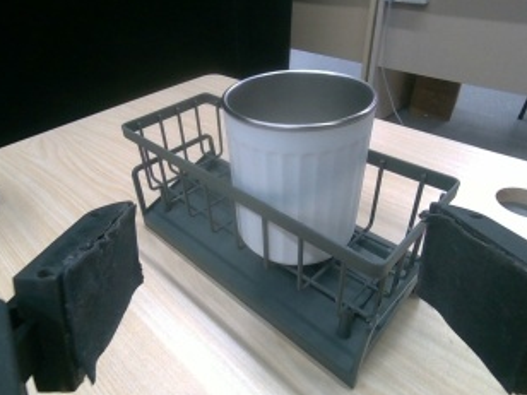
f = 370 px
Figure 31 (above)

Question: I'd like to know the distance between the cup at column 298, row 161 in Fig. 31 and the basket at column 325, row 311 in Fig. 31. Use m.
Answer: They're about 0.112 m apart.

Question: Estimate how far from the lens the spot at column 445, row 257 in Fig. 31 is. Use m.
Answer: Close to 0.091 m.

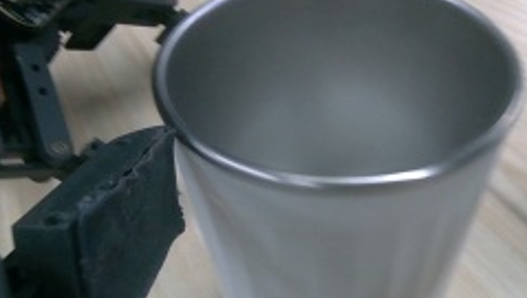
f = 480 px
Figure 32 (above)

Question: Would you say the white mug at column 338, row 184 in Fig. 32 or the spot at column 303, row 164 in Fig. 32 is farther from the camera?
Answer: Looks like the spot at column 303, row 164 in Fig. 32.

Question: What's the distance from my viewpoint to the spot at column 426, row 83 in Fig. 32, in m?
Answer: It's 0.145 m away.

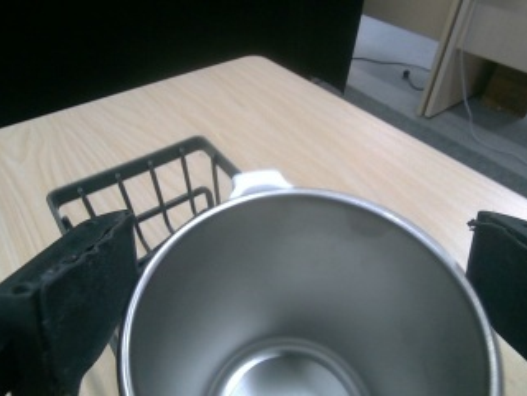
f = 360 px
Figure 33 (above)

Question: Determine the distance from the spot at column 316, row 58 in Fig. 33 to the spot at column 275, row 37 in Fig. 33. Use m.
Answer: Looks like 0.252 m.

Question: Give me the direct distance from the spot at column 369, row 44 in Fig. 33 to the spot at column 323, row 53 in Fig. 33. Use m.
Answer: approx 1.170 m

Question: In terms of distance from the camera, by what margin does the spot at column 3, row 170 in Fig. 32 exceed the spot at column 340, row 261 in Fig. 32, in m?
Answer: About 0.060 m.

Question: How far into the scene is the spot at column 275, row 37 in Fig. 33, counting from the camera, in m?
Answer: 1.162 m, roughly.

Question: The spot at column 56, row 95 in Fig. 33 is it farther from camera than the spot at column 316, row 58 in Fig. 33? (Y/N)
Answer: N

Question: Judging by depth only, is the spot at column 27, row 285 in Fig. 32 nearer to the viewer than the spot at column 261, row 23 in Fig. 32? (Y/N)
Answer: Y

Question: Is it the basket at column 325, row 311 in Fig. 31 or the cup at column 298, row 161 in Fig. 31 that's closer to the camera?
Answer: It's the cup.

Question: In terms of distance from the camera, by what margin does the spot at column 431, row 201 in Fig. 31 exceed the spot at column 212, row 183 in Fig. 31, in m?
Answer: Something like 0.139 m.

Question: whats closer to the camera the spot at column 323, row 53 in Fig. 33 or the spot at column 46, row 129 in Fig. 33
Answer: Pretty sure it's the spot at column 46, row 129 in Fig. 33.

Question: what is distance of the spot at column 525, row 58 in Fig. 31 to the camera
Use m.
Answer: The camera is 1.338 m from the spot at column 525, row 58 in Fig. 31.

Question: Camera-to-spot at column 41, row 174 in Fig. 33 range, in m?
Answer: Somewhere near 0.356 m.

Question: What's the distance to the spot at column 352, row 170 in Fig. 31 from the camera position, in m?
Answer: Somewhere near 0.203 m.

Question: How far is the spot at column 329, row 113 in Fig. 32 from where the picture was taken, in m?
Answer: Depth: 0.167 m.

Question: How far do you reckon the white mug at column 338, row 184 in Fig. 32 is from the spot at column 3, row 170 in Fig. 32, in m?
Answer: 0.125 m

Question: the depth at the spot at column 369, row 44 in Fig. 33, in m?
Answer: It's about 2.328 m away.

